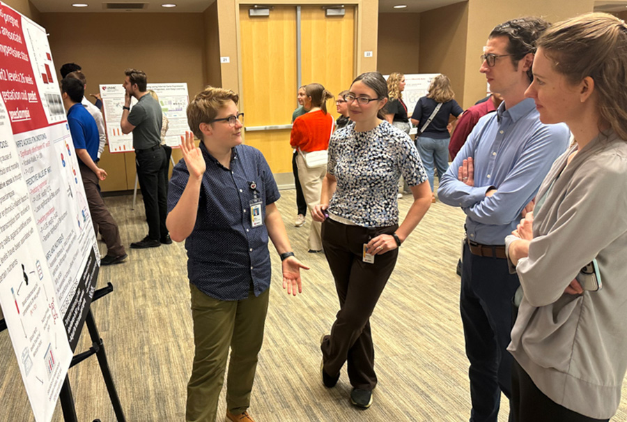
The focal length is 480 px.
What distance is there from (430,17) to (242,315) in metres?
9.00

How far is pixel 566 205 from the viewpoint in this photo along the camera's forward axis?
107 centimetres

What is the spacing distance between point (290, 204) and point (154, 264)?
8.40 feet

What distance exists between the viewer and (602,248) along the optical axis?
104 cm

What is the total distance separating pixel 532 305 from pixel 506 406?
4.83 feet

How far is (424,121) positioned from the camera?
632cm

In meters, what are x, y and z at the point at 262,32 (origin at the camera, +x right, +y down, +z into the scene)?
(-0.75, -2.62, 7.05)

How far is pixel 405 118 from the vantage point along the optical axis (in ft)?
20.3

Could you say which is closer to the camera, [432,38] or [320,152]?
[320,152]

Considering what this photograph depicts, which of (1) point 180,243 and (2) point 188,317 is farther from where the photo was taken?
(1) point 180,243

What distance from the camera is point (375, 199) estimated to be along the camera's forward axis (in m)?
2.17

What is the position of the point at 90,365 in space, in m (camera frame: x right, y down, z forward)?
(-1.32, 0.91, 2.84)

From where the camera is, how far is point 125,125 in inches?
187

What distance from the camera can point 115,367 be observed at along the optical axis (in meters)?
2.80

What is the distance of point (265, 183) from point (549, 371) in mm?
1291

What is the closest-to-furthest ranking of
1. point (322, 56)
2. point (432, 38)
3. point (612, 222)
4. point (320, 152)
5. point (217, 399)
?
point (612, 222) < point (217, 399) < point (320, 152) < point (322, 56) < point (432, 38)

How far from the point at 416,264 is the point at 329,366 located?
2.13 meters

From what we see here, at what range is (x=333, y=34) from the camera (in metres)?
7.33

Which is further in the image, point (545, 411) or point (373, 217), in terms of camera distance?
point (373, 217)

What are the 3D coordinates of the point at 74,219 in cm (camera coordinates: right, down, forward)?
(-87, 3, 175)

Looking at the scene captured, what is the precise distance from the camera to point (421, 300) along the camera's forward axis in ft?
11.9

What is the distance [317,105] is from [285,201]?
2.40 m

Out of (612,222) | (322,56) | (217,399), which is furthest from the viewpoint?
(322,56)
